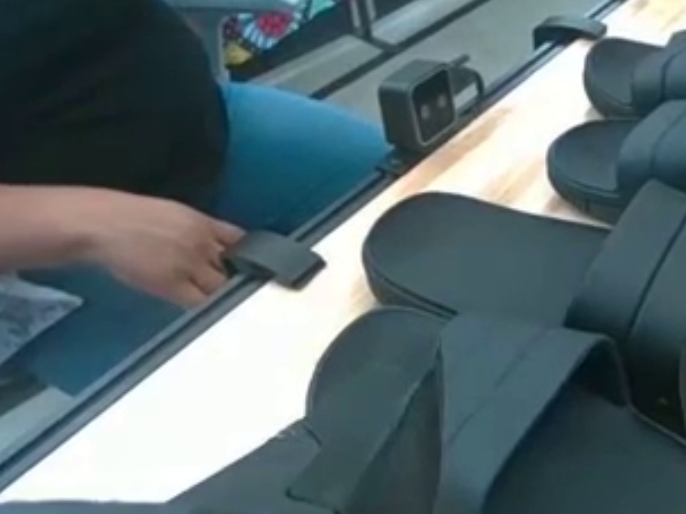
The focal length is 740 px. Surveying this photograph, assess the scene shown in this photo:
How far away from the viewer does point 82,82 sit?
620 mm

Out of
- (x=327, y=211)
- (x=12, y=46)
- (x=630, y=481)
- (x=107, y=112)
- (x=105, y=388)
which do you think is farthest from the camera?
(x=107, y=112)

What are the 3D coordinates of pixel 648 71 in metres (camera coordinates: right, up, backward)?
(0.195, 0.119, -0.441)

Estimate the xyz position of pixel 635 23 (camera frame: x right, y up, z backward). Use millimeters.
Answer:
(258, 208, -613)

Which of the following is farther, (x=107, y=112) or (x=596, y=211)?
(x=107, y=112)

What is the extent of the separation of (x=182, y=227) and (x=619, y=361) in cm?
33.2

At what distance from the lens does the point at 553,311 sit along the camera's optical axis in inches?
12.37

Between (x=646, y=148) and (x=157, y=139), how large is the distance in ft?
1.458

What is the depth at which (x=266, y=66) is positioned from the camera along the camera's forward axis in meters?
2.791

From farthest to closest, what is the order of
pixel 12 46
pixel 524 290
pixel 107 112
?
pixel 107 112 → pixel 12 46 → pixel 524 290

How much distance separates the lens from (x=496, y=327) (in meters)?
0.271

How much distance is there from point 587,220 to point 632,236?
0.404 feet

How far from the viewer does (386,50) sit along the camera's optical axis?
2.861 m

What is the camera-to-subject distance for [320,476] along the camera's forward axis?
65mm

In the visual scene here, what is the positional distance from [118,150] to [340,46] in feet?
7.957

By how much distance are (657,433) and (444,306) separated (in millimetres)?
112

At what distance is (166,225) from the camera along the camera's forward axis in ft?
1.706

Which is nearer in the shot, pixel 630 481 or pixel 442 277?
pixel 630 481

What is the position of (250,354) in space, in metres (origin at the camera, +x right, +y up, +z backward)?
(-0.042, -0.046, -0.372)

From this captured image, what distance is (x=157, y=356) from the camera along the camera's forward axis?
0.382 m

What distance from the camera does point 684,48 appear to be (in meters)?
0.430

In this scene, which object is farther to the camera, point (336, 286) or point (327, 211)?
point (327, 211)

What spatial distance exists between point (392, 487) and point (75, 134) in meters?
0.605
